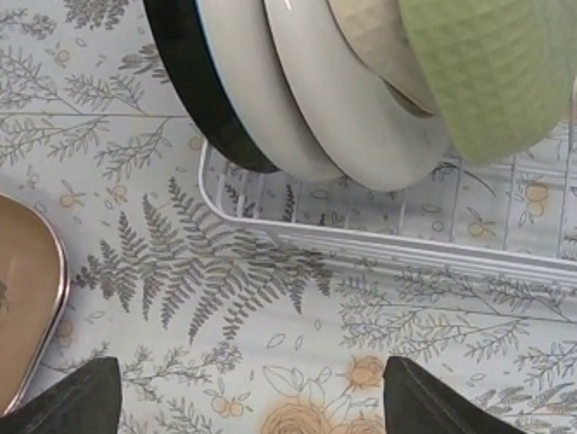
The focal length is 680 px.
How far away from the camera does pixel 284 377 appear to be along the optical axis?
39.1cm

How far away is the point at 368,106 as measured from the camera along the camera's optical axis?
0.982 ft

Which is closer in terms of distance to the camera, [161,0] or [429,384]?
[429,384]

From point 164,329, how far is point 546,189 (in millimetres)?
242

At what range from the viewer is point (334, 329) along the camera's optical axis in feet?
1.303

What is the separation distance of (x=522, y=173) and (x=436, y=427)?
1.106ft

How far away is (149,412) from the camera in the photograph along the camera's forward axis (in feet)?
1.276

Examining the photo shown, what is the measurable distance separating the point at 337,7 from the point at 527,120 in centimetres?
9.1

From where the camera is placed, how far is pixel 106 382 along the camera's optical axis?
13.2cm

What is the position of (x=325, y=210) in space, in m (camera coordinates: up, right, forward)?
(0.003, 0.022, 0.414)

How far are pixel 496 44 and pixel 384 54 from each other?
0.045 m

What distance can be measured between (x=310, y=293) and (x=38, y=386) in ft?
0.567

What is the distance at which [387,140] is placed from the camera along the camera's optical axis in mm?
315

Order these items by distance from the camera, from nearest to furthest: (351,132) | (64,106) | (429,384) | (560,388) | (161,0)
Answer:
(429,384) < (161,0) < (351,132) < (560,388) < (64,106)

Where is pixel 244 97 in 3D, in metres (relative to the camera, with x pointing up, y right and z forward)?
(0.047, -0.018, 0.279)

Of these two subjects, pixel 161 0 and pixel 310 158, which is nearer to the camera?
pixel 161 0

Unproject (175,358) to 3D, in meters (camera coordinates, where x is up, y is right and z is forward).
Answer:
(-0.084, -0.068, 0.396)

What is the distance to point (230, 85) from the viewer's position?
275 millimetres

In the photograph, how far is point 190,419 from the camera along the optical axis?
38.7 cm

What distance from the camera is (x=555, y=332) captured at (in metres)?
0.393

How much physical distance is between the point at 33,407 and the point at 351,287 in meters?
0.305

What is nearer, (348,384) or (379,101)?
(379,101)

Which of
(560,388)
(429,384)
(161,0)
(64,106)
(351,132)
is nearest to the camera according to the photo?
(429,384)
